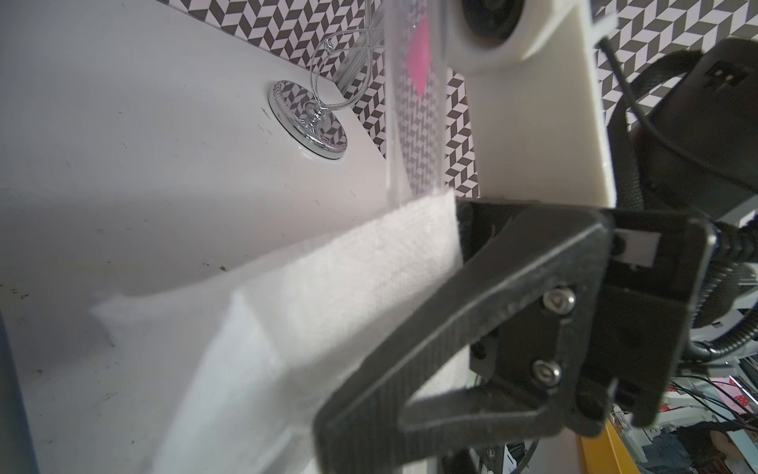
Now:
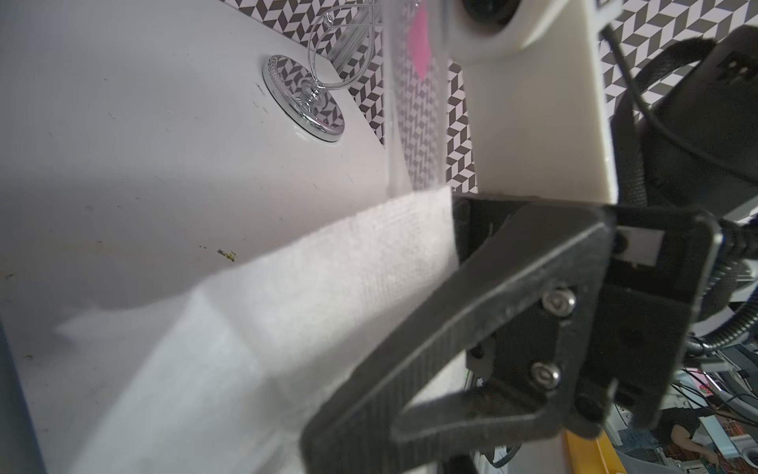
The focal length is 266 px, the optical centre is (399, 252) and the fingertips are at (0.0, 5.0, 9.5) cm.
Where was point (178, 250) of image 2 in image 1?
[181, 267]
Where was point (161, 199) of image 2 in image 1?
[166, 219]
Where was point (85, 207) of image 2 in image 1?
[95, 230]
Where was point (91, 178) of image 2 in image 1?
[99, 202]
